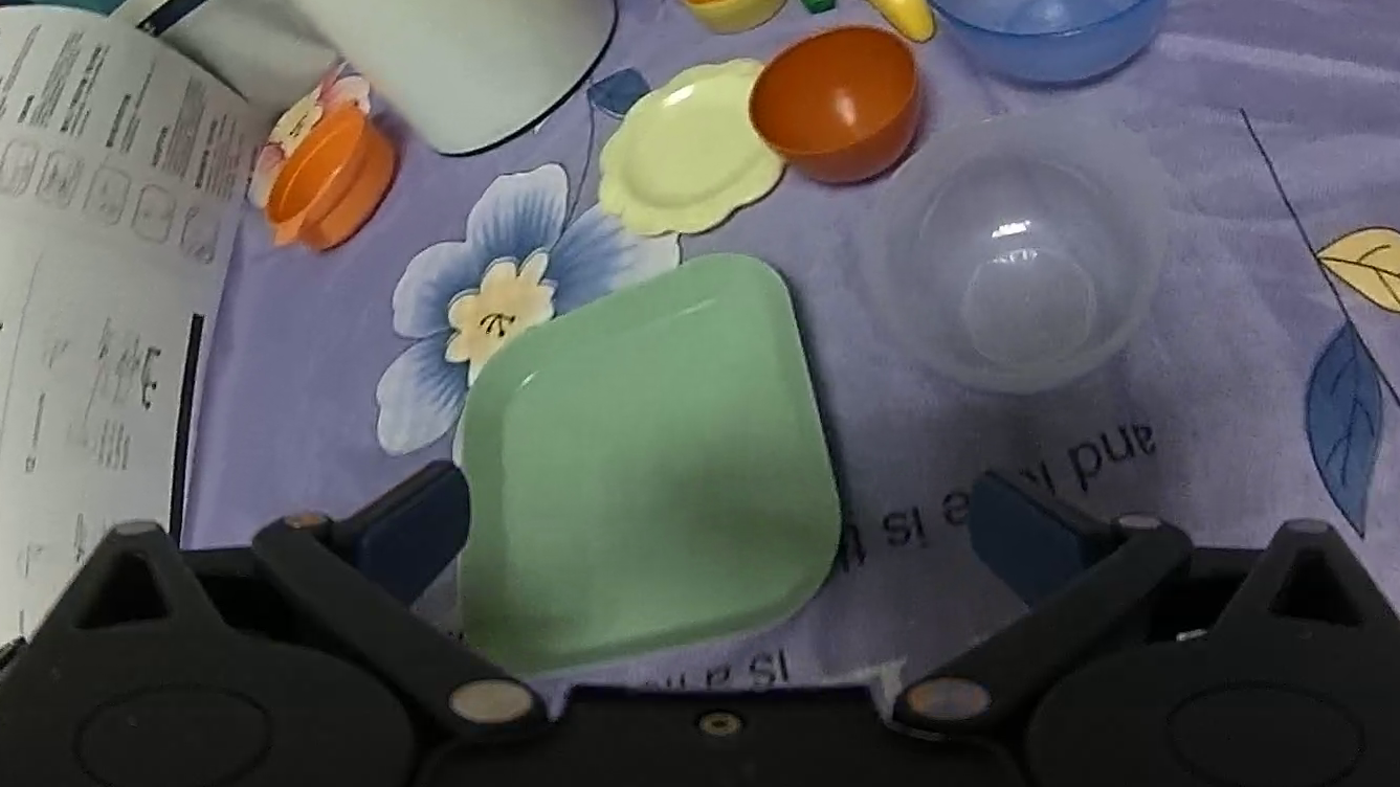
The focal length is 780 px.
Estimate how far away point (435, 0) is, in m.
0.354
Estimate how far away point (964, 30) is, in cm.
25.8
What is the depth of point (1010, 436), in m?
0.217
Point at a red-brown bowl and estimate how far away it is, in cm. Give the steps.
Position in the image: (835, 103)
Edge pixels: (760, 135), (920, 81)
Span in the image = √((920 - 760)² + (135 - 81)²) = 169 px
True span ≈ 6.4 cm
Distance = focal length · true span / span in the image = 780 · 6.4 / 169 = 29.5 cm
